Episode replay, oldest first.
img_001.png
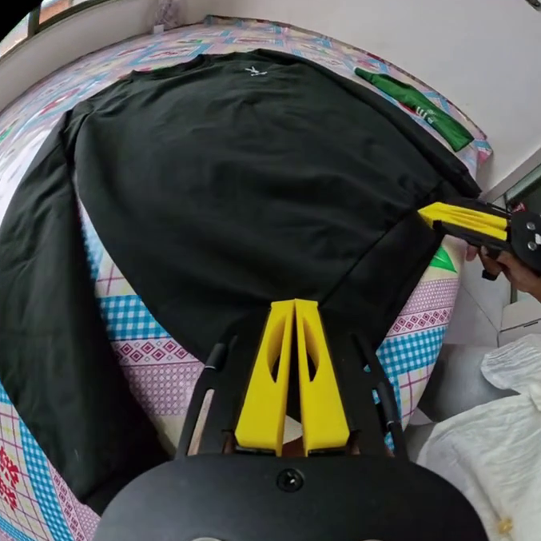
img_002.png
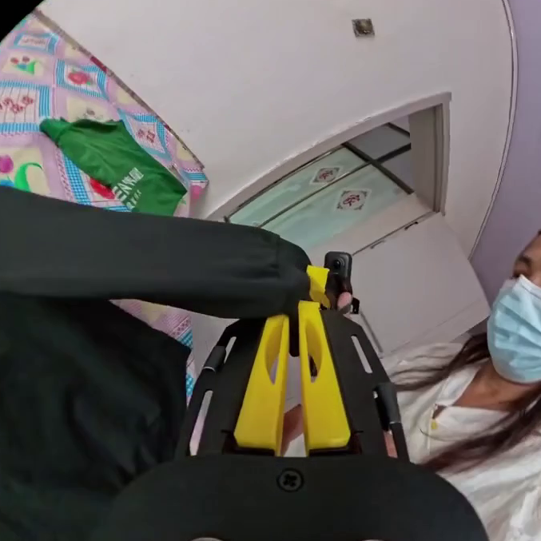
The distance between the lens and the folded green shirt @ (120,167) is 0.441 meters.
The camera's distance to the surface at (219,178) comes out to 0.913 meters.
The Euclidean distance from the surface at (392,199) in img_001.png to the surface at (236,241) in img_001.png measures 0.167 meters.
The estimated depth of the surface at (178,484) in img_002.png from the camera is 0.037 meters.
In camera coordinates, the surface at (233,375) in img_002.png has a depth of 0.078 meters.
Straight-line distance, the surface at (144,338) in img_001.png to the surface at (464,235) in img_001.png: 0.296 meters.
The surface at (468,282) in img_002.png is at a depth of 1.085 meters.
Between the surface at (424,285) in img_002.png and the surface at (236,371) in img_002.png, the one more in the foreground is the surface at (236,371) in img_002.png.
